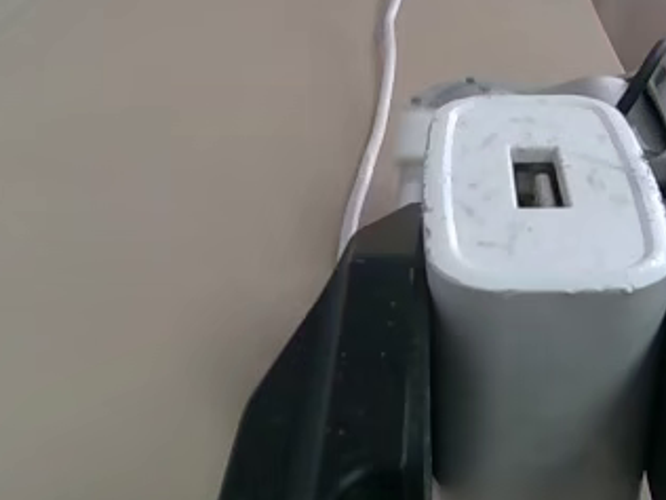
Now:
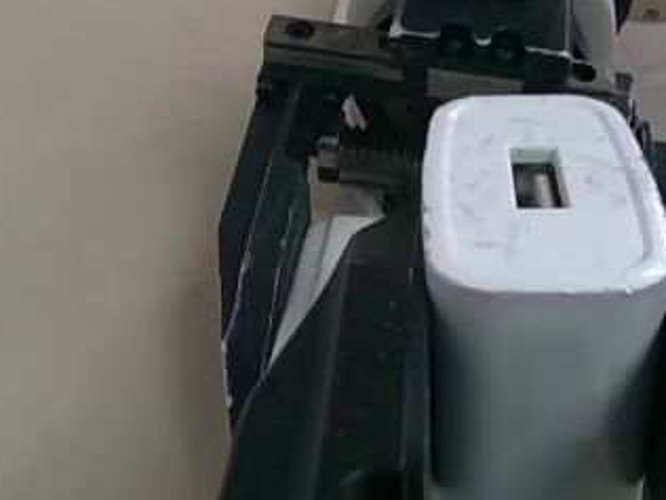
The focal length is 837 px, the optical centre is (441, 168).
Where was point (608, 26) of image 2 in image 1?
hidden
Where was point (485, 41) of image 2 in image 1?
hidden
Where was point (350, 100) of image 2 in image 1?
hidden
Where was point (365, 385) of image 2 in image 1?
on the gripper
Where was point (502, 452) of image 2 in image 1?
on the gripper
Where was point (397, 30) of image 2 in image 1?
hidden
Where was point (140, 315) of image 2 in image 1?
out of view
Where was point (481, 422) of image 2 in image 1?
on the gripper
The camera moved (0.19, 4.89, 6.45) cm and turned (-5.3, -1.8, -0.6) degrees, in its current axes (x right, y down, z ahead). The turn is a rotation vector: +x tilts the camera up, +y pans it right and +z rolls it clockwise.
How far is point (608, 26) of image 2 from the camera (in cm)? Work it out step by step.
Match in image 1: hidden, so can't triangulate
Estimated depth ≈ 18.7 cm
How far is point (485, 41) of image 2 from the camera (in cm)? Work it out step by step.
Match in image 1: hidden, so can't triangulate
Estimated depth ≈ 16.0 cm
